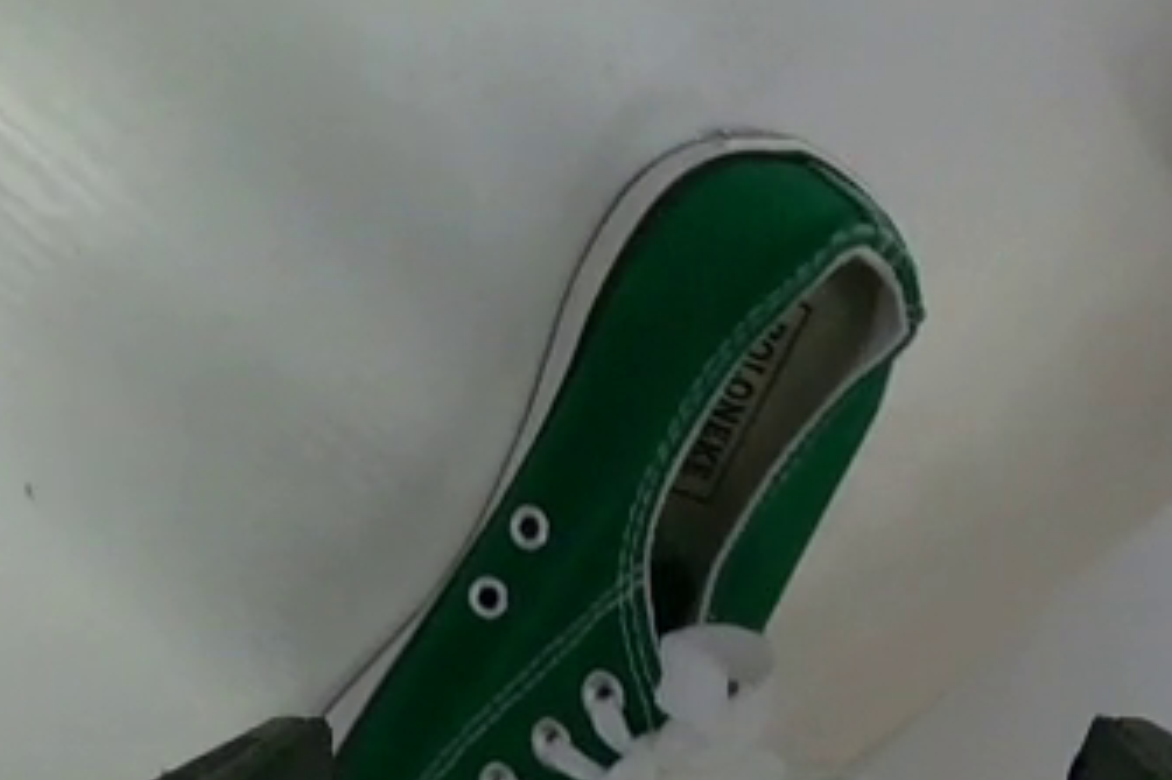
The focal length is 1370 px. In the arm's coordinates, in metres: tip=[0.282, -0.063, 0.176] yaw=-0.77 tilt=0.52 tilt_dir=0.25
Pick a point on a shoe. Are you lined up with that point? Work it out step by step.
Shoe: at (579, 687)
Going straight down, the gripper lands at: (515, 346)
Error right in the image ≈ 0.000 m
Error up in the image ≈ -0.047 m
Image right, in the arm's axes = (cos(yaw), sin(yaw)) = (cos(-0.77), sin(-0.77)) = (0.718, -0.696)
Image up, in the arm's axes = (-sin(yaw), cos(yaw)) = (0.696, 0.718)
Move = error right × image right + error up × image up = 0.000 × (0.718, -0.696) + (-0.047) × (0.696, 0.718) = (-0.033, -0.034) m
New position = tip + move = (0.282, -0.063) + (-0.033, -0.034) = (0.249, -0.097) m
Length of the move = √((-0.033)² + (-0.034)²) = 0.047 m
Lined up (within 0.02 m)? 0.047 ≥ 0.02, so no
